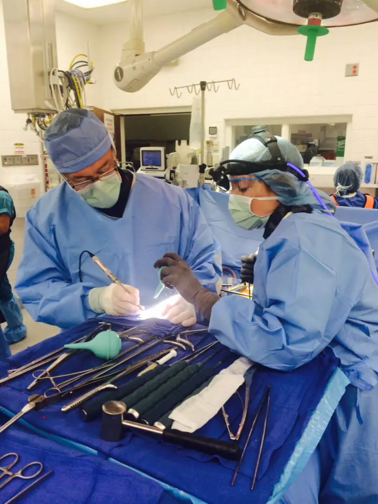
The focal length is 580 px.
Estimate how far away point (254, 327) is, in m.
1.26
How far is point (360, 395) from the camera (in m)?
1.36
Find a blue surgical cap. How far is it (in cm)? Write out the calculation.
Location: (279, 177)
Opposite edges: (244, 141), (333, 208)
Span in pixels = √((333 - 244)² + (208 - 141)²) = 111 px
Actual span ≈ 27.6 cm
Distance from the camera = focal length × actual span / span in pixels = 580 × 27.6 / 111 = 144.2 cm
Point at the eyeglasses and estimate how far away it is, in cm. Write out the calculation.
Location: (93, 180)
Opposite edges: (71, 187), (117, 169)
Span in pixels = √((117 - 71)² + (187 - 169)²) = 49 px
Actual span ≈ 13.6 cm
Distance from the camera = focal length × actual span / span in pixels = 580 × 13.6 / 49 = 161.0 cm
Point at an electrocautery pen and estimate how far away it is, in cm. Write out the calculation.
Location: (110, 275)
Opposite edges: (88, 252), (143, 309)
Span in pixels = √((143 - 88)² + (309 - 252)²) = 79 px
Actual span ≈ 20.1 cm
Distance from the camera = focal length × actual span / span in pixels = 580 × 20.1 / 79 = 147.6 cm
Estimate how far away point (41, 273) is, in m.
1.60
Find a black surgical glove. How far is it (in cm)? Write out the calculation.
Location: (186, 283)
Opposite edges: (162, 257), (210, 313)
Span in pixels = √((210 - 162)² + (313 - 257)²) = 74 px
Actual span ≈ 18.7 cm
Distance from the camera = focal length × actual span / span in pixels = 580 × 18.7 / 74 = 146.6 cm
